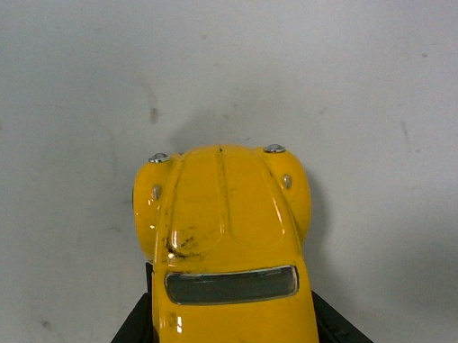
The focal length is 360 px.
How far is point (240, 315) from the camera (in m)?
0.075
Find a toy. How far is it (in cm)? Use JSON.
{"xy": [229, 298], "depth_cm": 7.8}
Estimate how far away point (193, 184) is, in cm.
8.8
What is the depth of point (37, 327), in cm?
10.9
